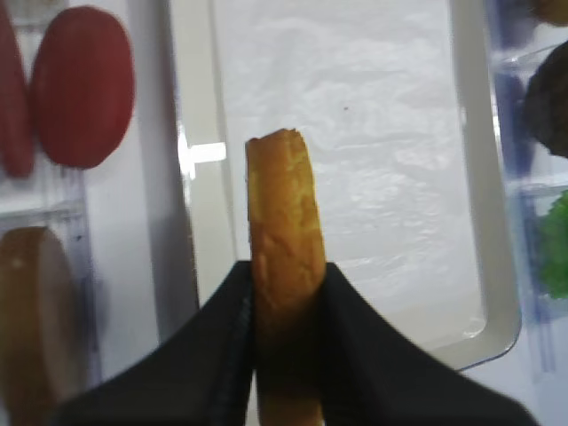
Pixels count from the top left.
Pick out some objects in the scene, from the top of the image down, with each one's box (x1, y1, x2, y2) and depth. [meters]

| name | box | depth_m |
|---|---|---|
| white plastic tray | [171, 0, 520, 368] | 0.341 |
| clear plastic container | [485, 0, 568, 376] | 0.397 |
| clear plastic container | [0, 0, 100, 388] | 0.256 |
| red oval food | [0, 1, 35, 178] | 0.200 |
| red oval food | [30, 6, 135, 169] | 0.210 |
| dark brown patty | [523, 42, 568, 158] | 0.368 |

